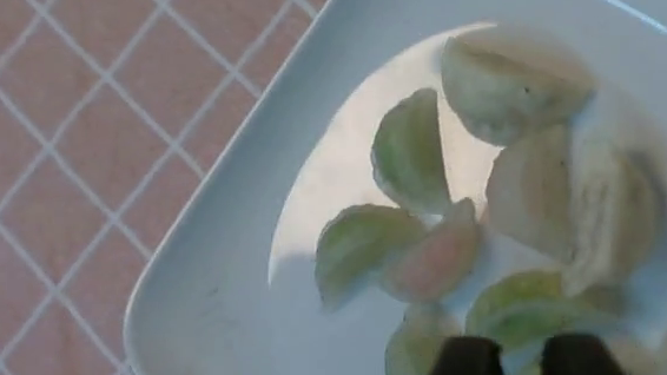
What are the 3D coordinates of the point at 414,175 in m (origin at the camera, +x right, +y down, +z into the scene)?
(0.031, -0.005, 0.408)

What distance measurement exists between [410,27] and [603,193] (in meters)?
0.104

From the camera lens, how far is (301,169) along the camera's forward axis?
440 millimetres

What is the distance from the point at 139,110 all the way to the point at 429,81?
0.448 feet

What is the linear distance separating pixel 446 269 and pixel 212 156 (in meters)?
0.120

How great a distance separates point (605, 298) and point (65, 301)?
23.4 cm

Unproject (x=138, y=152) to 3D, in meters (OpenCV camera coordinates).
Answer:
(-0.083, -0.015, 0.479)

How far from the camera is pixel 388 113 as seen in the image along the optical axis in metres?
0.424

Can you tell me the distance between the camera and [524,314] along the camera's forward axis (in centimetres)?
38.1

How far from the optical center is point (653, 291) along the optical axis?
1.229 feet

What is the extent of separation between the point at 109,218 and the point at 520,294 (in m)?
0.190

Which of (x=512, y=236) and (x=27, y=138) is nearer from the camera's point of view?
(x=512, y=236)

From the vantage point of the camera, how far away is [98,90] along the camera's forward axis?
492 mm

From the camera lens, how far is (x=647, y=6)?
0.380 meters

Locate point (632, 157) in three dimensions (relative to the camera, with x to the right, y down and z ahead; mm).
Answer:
(110, -11, 383)

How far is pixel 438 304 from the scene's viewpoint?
0.405 m

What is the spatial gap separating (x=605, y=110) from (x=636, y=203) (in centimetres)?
3.8

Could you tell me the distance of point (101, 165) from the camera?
485 millimetres

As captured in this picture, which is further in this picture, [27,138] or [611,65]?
[27,138]

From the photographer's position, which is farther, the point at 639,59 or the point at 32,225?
the point at 32,225

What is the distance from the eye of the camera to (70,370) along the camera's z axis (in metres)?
0.475
